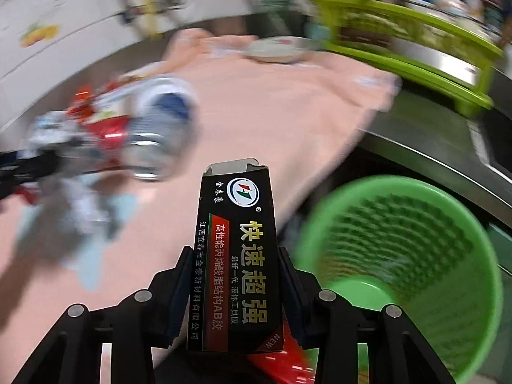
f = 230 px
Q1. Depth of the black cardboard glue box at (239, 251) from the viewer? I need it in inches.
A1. about 4.5 in

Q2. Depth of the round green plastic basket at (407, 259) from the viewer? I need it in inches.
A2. about 11.3 in

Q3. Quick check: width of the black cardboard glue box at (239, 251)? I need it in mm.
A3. about 41 mm

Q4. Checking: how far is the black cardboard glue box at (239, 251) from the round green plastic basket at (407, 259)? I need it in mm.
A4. about 338 mm

